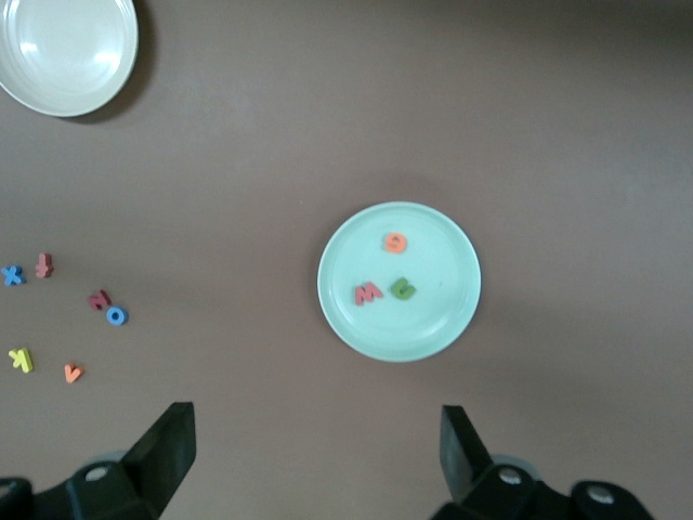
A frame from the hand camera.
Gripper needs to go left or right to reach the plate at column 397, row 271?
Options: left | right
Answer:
right
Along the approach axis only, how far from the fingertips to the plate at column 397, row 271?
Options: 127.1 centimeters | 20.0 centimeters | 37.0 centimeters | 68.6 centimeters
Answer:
37.0 centimeters
